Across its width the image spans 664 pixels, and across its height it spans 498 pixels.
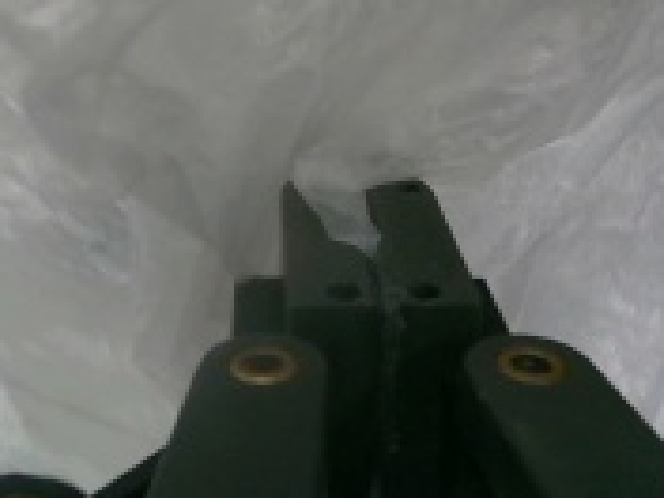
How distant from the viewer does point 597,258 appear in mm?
209

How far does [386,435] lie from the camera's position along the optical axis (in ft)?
0.276

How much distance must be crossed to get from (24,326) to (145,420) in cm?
3.4

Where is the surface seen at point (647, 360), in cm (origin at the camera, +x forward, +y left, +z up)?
(20.2, -7.4, -2.6)

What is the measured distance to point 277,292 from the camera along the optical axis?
0.092 m

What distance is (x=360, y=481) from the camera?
8.4cm

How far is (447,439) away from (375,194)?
1.56 inches

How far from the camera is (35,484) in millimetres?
60

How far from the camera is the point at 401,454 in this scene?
0.274ft

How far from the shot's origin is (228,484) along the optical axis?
0.195 feet

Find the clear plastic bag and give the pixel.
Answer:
(360, 13)

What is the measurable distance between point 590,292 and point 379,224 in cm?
12.3

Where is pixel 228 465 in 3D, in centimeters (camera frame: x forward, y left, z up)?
(6.1, 0.8, -1.6)

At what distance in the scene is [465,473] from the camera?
7.8 centimetres
